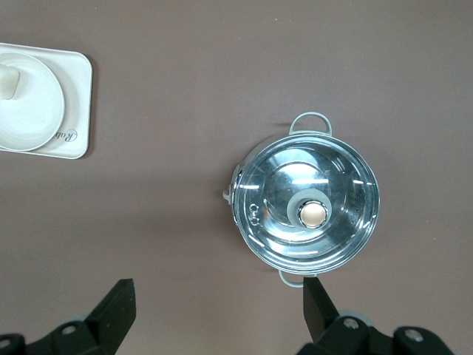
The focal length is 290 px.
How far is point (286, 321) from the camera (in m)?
0.632
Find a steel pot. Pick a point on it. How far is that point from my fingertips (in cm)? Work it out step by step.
Where the fingertips would meet: pixel (219, 282), depth ≈ 16.4 cm
Steel pot: pixel (303, 194), depth ≈ 44.5 cm
Ahead = object depth − fingertip depth = 44.5 − 16.4 = 28.1 cm
Right of the fingertips ≈ 11.2 cm
Down from the fingertips ≈ -3.6 cm
Straight-line distance = √(ahead² + right² + down²) = √(28.1² + 11.2² + (-3.6)²) = 30.5 cm
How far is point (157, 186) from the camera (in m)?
0.610
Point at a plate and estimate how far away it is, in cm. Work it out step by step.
Position in the image: (32, 116)
Edges: (32, 57), (32, 149)
Size in pixels = 149 − 57 = 92 px
True size ≈ 18.9 cm
Depth = focal length × true size ÷ size in pixels = 290 × 18.9 ÷ 92 = 59.6 cm
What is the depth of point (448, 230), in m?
0.596
